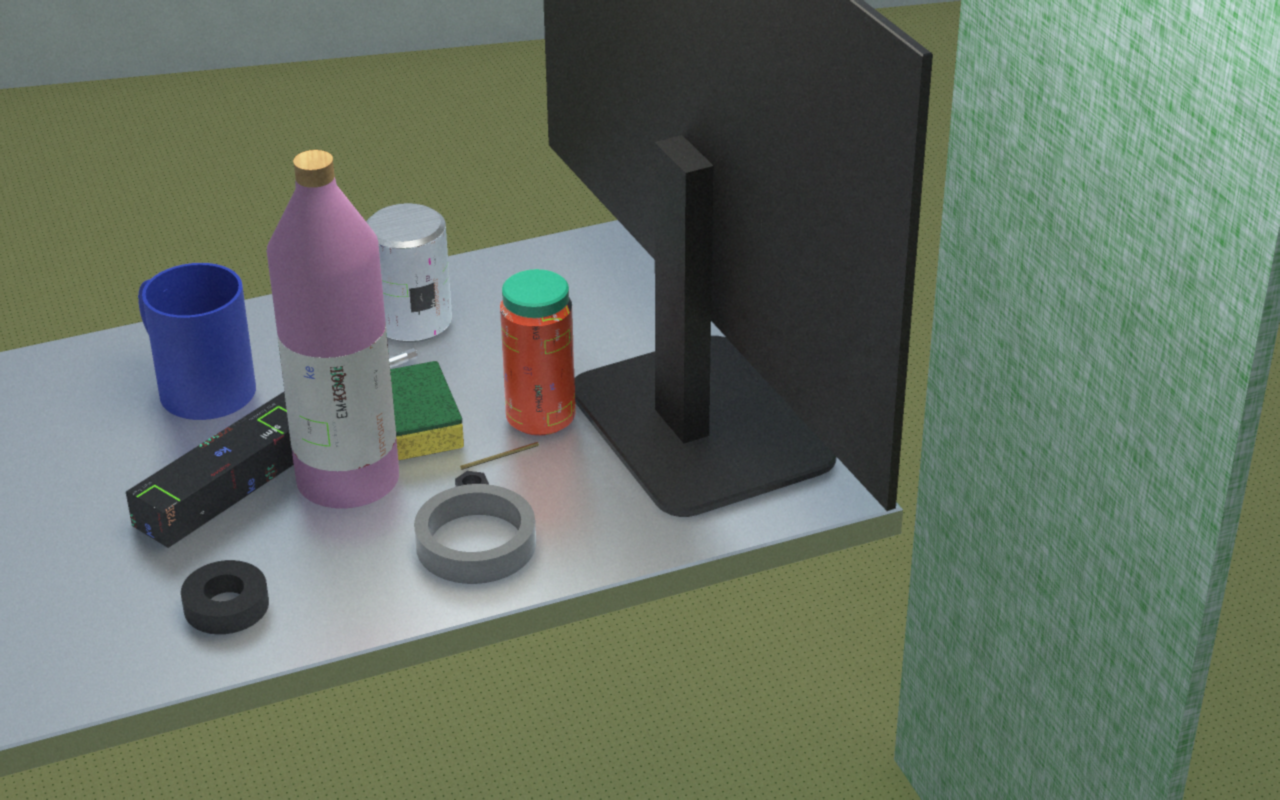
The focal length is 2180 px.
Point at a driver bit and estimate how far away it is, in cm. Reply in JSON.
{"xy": [499, 455], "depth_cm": 188.5}
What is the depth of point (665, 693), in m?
2.974
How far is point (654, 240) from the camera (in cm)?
189.1
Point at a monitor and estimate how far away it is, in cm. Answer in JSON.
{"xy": [751, 232], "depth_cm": 170.7}
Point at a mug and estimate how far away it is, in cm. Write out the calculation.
Location: (199, 345)
Opposite edges: (186, 264), (208, 419)
Size in the image = sqrt((208 - 186)^2 + (419 - 264)^2) = 157 px
True size ≈ 14.0 cm
Distance from the camera = focal length * true size / size in the image = 2180 * 14.0 / 157 = 194.4 cm
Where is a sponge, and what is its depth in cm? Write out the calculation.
Location: (424, 411)
Opposite edges: (394, 414), (455, 403)
Size in the image = sqrt((455 - 394)^2 + (414 - 403)^2) = 62 px
True size ≈ 5.4 cm
Distance from the camera = focal length * true size / size in the image = 2180 * 5.4 / 62 = 189.9 cm
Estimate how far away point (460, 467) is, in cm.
187.4
